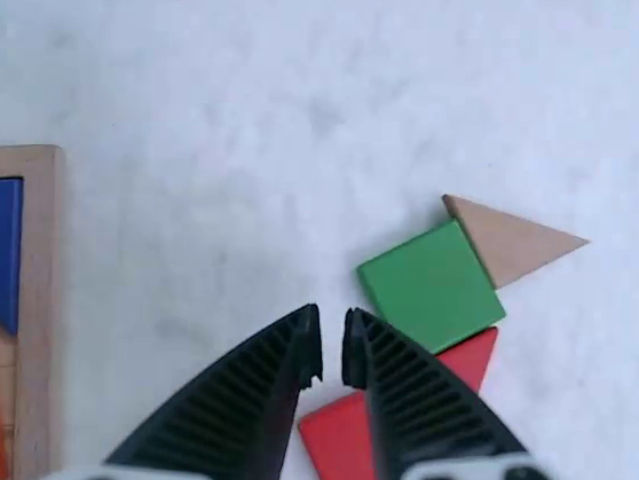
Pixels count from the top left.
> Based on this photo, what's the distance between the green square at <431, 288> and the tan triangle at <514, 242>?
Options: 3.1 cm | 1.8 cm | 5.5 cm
3.1 cm
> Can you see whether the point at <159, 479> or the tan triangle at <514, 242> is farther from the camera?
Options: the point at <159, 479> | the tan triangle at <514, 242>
the tan triangle at <514, 242>
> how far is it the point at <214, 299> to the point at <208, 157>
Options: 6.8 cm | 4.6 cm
4.6 cm
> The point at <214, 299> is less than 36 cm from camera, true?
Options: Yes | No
Yes
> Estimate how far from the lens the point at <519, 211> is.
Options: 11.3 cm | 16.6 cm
16.6 cm
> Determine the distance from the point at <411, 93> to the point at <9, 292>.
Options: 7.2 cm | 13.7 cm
13.7 cm
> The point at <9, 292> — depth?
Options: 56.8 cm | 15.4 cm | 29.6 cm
15.4 cm
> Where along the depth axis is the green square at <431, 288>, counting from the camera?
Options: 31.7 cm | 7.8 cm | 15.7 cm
15.7 cm
